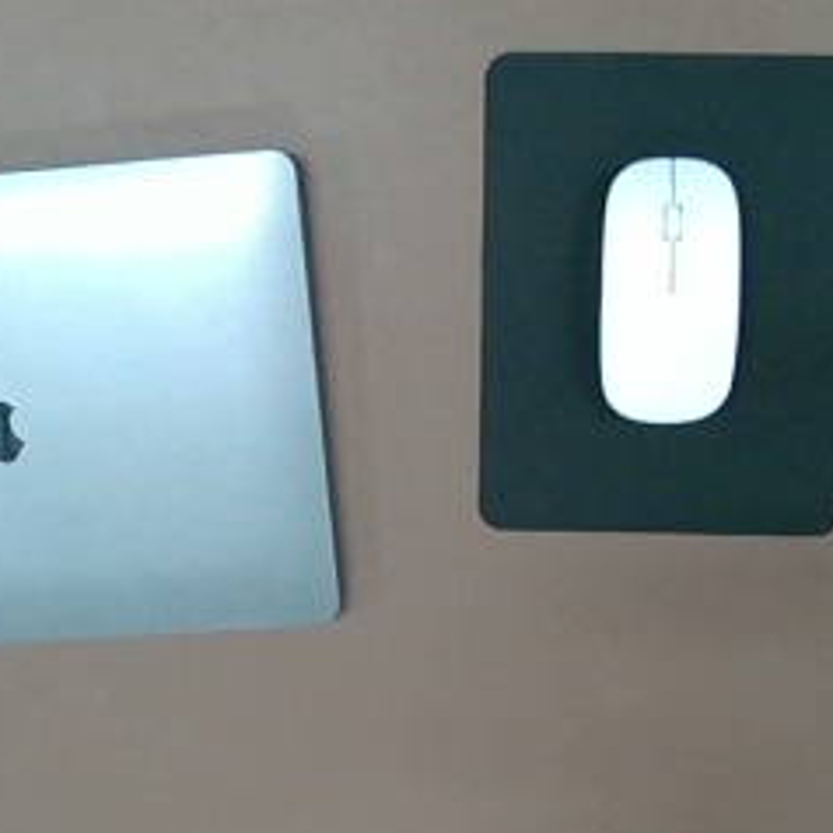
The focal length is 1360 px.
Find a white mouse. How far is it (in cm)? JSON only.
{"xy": [673, 204], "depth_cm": 57.0}
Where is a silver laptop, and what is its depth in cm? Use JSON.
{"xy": [5, 407], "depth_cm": 61.1}
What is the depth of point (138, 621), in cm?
63.3
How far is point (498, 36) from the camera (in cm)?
57.5
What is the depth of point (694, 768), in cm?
64.7
